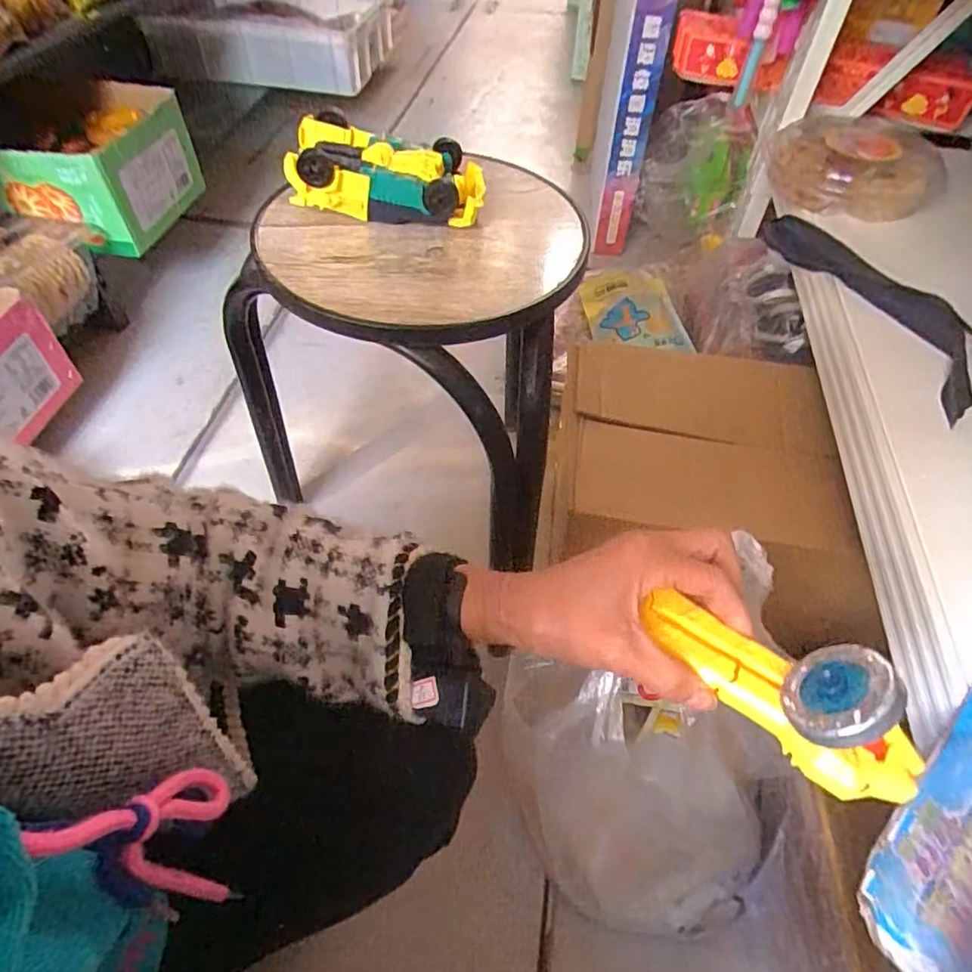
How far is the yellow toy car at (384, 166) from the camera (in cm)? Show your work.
Edge pixels: (285, 153), (483, 200)
Actual span ≈ 17.0 cm
Apparent span = √((483 - 285)² + (200 - 153)²) = 204 px
Focal length ≈ 590 px
Depth = focal length · actual span / apparent span = 590 · 17.0 / 204 = 49.2 cm
